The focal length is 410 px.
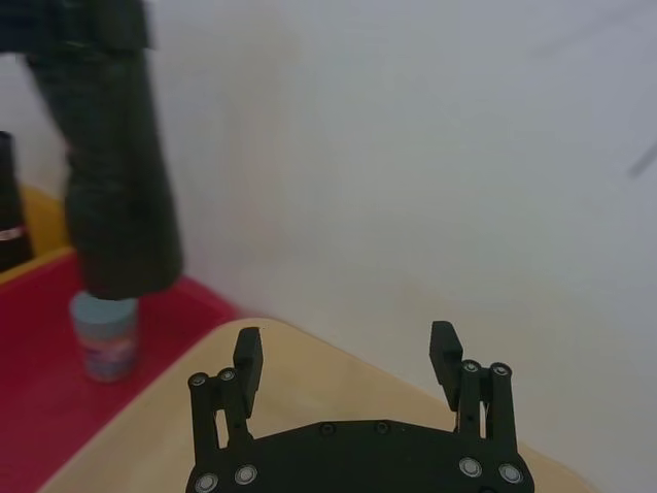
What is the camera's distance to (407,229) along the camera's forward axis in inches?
11.41

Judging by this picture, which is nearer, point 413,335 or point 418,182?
point 418,182

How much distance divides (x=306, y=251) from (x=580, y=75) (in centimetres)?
21.7

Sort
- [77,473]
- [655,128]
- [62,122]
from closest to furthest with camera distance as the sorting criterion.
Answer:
[62,122], [655,128], [77,473]

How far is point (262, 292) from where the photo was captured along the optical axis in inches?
14.93

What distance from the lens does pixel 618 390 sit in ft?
0.902

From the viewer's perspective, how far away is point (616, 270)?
0.801 ft

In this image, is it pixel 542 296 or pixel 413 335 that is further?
pixel 413 335

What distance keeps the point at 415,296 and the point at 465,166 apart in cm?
10.6

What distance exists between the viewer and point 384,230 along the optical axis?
0.298 metres

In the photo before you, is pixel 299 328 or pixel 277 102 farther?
pixel 299 328

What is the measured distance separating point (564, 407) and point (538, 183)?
0.569ft

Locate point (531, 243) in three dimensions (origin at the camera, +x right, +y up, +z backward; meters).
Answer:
(0.130, 0.002, -0.258)

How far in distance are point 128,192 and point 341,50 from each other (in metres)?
0.156

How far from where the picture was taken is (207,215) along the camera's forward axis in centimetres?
36.5

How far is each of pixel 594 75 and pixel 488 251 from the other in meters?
0.115

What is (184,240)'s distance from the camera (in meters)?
0.393

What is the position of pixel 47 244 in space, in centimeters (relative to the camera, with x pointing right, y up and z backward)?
(-33.5, 0.2, -47.8)

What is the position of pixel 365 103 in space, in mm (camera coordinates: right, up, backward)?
(24, 93, -264)

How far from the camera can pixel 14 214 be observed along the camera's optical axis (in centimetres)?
38.3

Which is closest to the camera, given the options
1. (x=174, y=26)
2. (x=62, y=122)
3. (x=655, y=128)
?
(x=62, y=122)

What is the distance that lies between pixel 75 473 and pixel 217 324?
0.497 feet

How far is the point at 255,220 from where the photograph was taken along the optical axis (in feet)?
1.131
